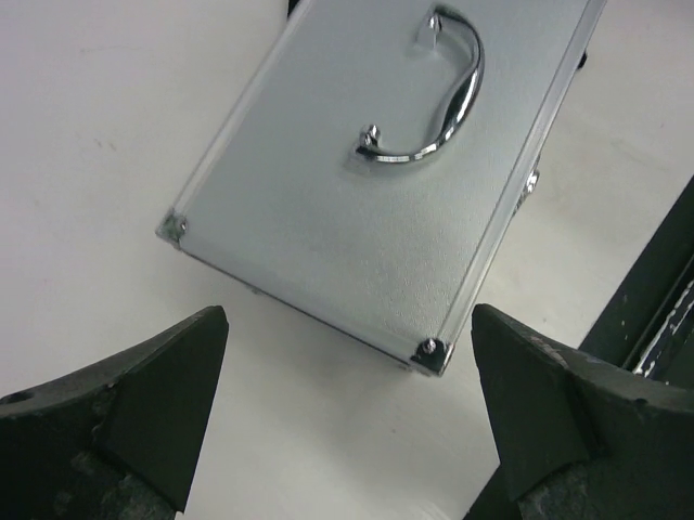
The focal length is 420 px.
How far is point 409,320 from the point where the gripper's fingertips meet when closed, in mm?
53

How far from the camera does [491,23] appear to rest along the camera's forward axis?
227 millimetres

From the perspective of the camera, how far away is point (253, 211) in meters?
0.210

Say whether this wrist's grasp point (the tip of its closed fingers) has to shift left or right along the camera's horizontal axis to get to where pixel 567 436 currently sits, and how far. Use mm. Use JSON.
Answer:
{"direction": "right", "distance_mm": 45}

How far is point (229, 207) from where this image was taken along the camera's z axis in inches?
8.32

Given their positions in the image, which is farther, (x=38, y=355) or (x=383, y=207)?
(x=38, y=355)

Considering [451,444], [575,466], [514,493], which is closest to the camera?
[575,466]

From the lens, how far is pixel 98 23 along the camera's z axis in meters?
0.445

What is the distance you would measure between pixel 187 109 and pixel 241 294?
0.195m

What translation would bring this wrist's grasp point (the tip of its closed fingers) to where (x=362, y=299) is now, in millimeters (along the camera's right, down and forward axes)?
(7, 0, 48)

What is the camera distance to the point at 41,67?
17.21 inches

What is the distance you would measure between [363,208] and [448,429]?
0.695 feet

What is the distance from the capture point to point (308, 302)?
198 mm

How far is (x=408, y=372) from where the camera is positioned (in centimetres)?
34.1

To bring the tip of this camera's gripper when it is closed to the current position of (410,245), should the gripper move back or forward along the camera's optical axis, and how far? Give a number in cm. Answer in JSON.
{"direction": "forward", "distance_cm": 5.2}

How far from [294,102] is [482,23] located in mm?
111

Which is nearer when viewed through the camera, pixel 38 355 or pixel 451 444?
pixel 451 444

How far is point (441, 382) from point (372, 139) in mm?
212

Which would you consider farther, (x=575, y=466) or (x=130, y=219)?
(x=130, y=219)

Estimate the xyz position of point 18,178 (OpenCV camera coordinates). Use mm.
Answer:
(-326, -79, 408)

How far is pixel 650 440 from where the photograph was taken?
60 millimetres

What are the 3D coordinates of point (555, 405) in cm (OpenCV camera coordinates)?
(4.2, 3.1, 8.8)

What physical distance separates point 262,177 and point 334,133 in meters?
0.043

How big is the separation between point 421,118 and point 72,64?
416mm

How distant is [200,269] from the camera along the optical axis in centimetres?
37.2

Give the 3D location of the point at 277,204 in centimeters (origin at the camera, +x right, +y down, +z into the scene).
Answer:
(-3.8, -2.7, 21.0)

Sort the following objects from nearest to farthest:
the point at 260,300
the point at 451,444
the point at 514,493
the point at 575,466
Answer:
the point at 575,466 → the point at 514,493 → the point at 451,444 → the point at 260,300
